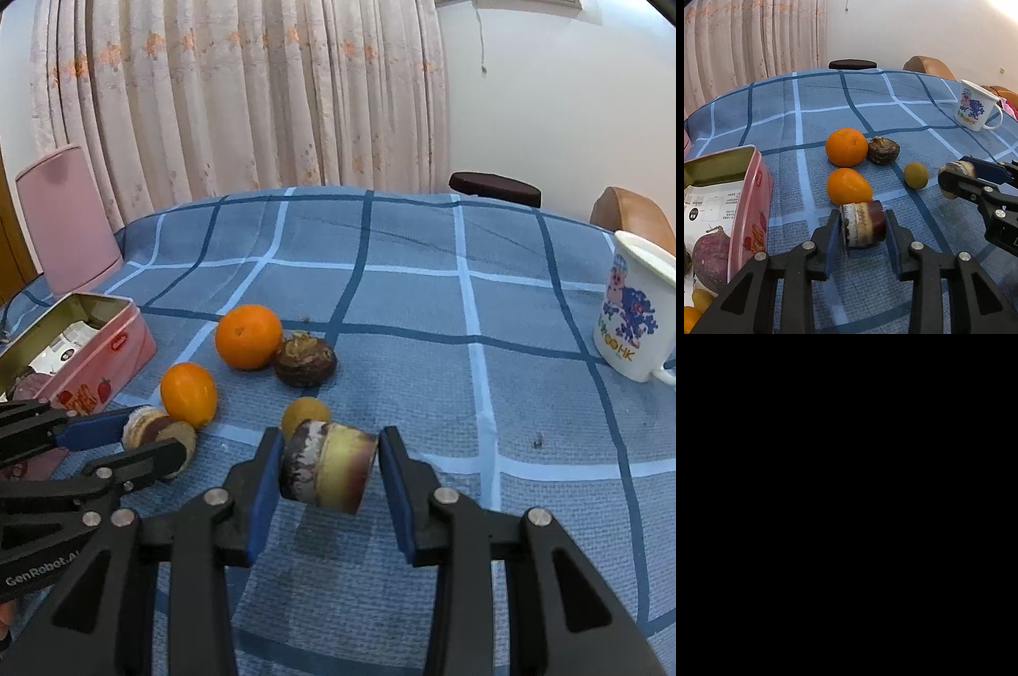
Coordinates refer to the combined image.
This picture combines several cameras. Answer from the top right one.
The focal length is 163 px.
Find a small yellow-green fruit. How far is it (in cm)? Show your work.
Pixel: (916, 175)
Edges: (916, 161), (916, 190)
Size in pixels = 190 − 161 = 29 px
Real size ≈ 3.0 cm
Depth = focal length × real size ÷ size in pixels = 163 × 3.0 ÷ 29 = 16.9 cm
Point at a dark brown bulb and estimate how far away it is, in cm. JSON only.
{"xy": [883, 151], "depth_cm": 18.1}
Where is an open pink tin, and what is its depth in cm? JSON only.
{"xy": [752, 202], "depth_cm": 10.7}
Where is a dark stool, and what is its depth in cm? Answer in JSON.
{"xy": [853, 63], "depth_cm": 167.2}
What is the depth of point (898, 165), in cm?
19.3
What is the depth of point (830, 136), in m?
0.175
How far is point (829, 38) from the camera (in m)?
1.776
